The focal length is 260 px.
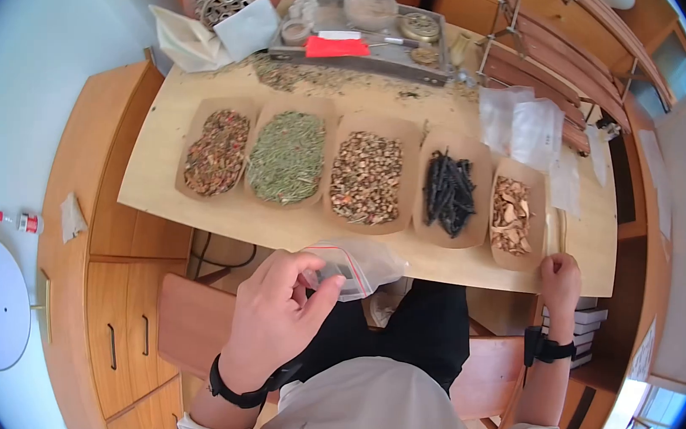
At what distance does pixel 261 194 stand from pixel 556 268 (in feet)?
1.60

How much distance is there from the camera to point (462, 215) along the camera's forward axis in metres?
0.35

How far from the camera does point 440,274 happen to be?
35.1 centimetres

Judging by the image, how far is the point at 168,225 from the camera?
84.2 cm

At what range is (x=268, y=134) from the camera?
0.36 m

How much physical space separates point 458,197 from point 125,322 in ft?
3.32

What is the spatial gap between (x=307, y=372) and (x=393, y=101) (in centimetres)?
49.8

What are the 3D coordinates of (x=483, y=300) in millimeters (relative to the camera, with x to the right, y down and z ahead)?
(725, 445, 1152)

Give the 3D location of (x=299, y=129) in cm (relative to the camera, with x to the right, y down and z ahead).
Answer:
(-6.4, -12.7, 37.1)

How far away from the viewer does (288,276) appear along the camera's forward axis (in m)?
0.20

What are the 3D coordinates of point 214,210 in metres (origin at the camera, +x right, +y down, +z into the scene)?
(-0.192, -0.005, 0.355)

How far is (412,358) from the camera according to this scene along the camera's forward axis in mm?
448

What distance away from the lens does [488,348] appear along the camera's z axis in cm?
58.4

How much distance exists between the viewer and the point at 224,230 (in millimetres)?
358

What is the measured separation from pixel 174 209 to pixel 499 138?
0.55 meters

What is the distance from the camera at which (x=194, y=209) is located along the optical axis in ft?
1.17

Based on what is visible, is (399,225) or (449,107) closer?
(399,225)

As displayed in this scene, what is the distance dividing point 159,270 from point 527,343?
1.14 metres

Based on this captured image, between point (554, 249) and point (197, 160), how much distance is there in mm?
622
